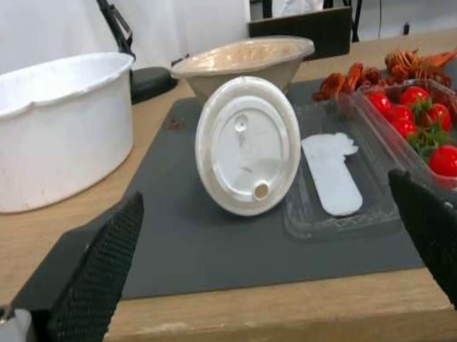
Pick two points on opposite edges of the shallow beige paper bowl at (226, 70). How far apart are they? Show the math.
True span: about 17.9 cm
Opposite edges: (174, 77), (301, 61)
Span in the image = sqrt((301 - 174)^2 + (77 - 61)^2) = 128 px
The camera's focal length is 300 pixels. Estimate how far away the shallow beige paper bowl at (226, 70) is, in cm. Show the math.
Depth = focal length * true span / span in the image = 300 * 17.9 / 128 = 42.0 cm
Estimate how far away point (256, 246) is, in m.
0.235
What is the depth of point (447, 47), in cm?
62.3
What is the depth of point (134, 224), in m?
0.111
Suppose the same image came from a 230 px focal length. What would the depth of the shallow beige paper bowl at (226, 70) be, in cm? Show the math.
Depth = focal length * true span / span in the image = 230 * 17.9 / 128 = 32.2 cm
